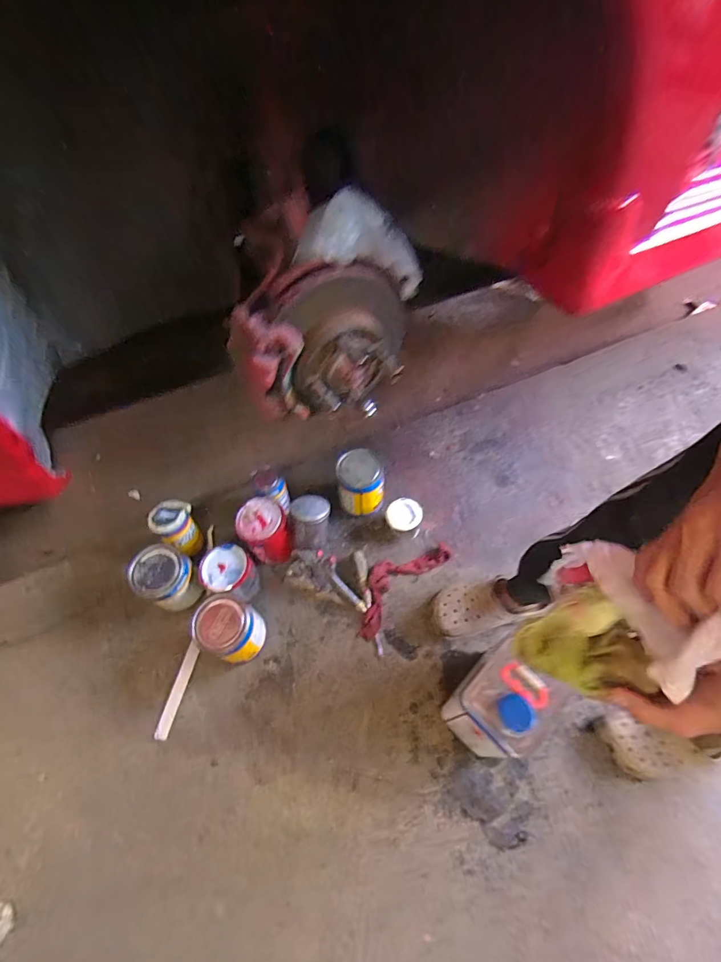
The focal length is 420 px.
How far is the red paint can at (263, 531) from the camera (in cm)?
91.1
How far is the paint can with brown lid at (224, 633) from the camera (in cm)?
81.1
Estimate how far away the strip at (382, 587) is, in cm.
91.1
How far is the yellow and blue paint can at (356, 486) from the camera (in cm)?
97.9
